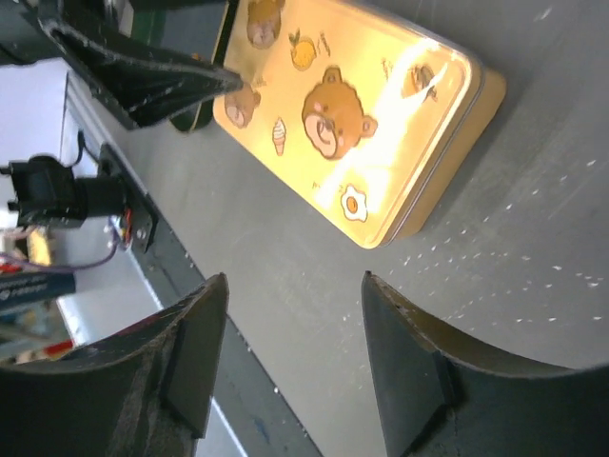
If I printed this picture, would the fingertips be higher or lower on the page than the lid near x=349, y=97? Lower.
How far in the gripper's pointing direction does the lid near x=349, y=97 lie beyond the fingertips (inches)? Roughly 4.6in.
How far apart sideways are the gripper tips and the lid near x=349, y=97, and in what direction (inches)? 1.2in to the right.
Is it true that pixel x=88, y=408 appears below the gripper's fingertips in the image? Yes.
